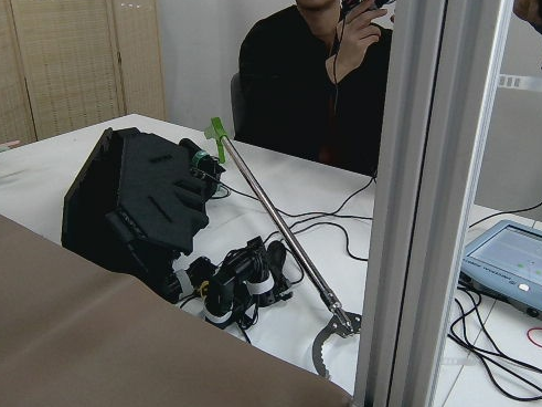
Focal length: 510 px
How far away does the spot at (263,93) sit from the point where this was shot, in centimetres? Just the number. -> 144.6
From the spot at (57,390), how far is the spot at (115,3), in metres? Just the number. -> 1.951
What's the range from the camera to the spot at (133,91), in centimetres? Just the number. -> 233.8
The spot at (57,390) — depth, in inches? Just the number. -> 19.6
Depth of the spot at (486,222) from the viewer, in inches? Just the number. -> 39.0
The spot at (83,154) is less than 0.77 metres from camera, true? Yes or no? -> No.
